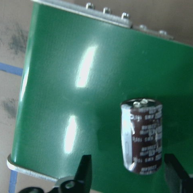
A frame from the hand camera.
Q1. how wide the capacitor near (142, 136) is? Report lengths in cm.
A1. 3.0

Q2. What's the distance to the green conveyor belt near (63, 80) from the camera position? Report lengths in cm.
A2. 15.4

Q3. Give me the direct distance from the capacitor near (142, 136) to the green conveyor belt near (63, 80). Report lengths in cm.
A3. 7.8

